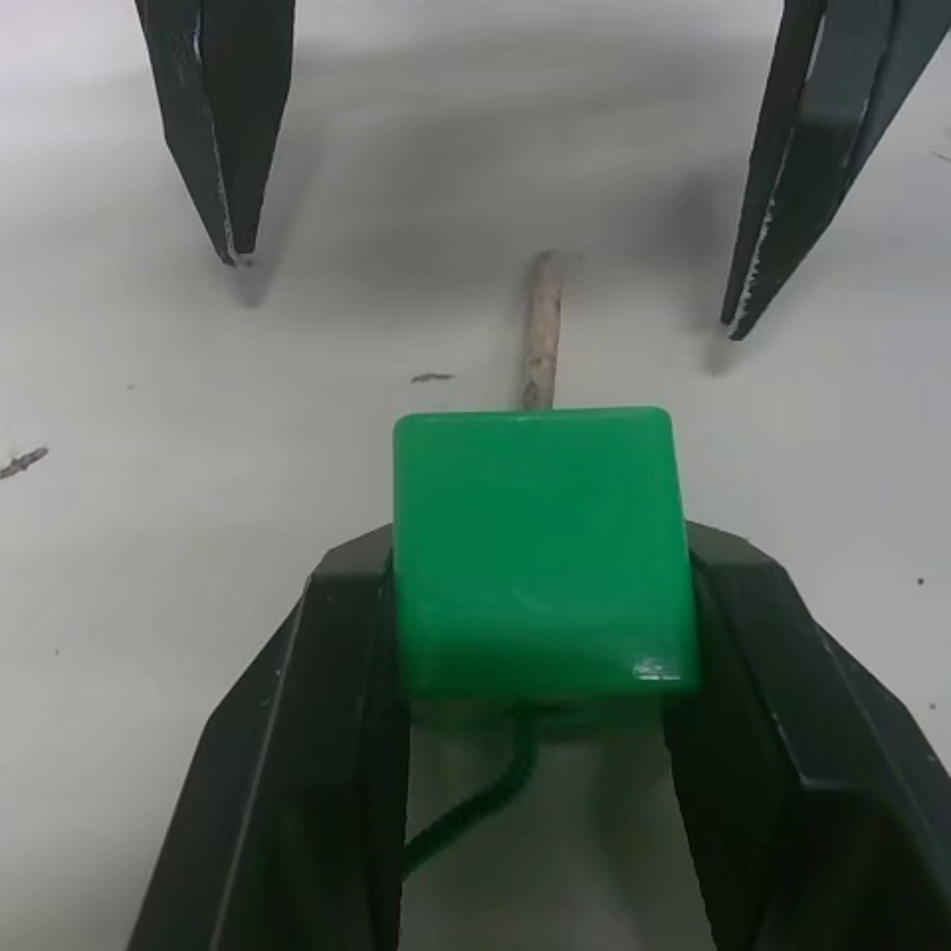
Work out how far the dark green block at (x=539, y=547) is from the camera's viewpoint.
2.9 inches
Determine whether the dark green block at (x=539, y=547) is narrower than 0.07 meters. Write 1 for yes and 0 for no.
1
